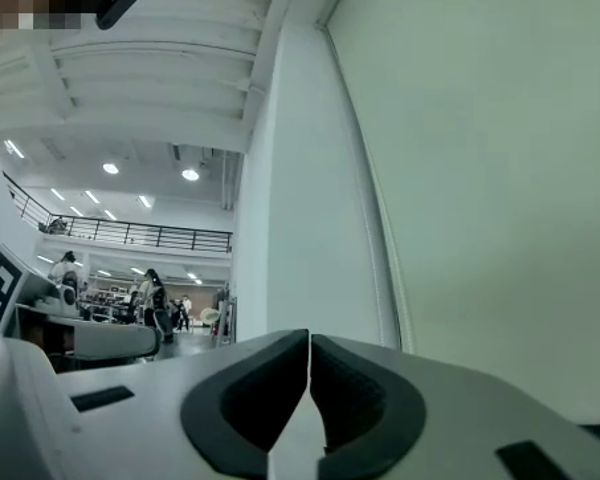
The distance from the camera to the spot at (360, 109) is 426 mm.
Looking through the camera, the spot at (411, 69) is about 269 mm away.
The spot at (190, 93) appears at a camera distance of 1266 mm.
